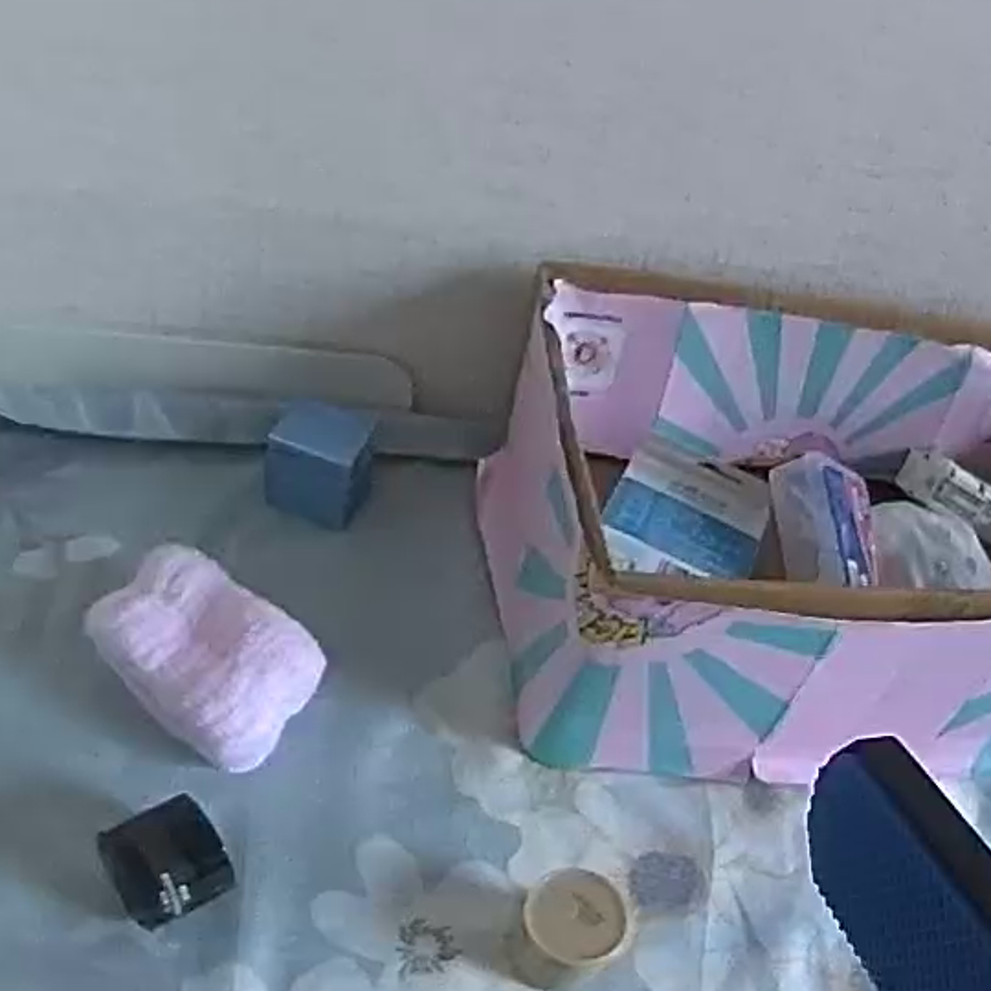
Is the left half of the image free of the folded pink cloth at <206, 654>?
No.

Does moving the folded pink cloth at <206, 654> to the image centre require increasing its x-coordinate?
Yes.

Should a person facing the camera turn right to look at the pink-and-teal cardboard box at <872, 685>?
No.

